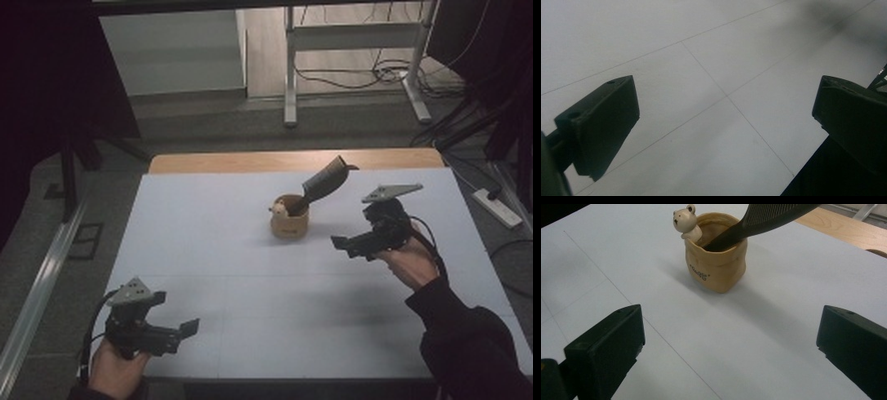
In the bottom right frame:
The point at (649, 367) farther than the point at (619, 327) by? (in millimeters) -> around 137 mm
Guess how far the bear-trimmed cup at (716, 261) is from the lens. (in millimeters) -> around 195 mm
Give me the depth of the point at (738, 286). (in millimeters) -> around 256 mm
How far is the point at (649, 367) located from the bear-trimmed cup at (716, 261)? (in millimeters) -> around 145 mm
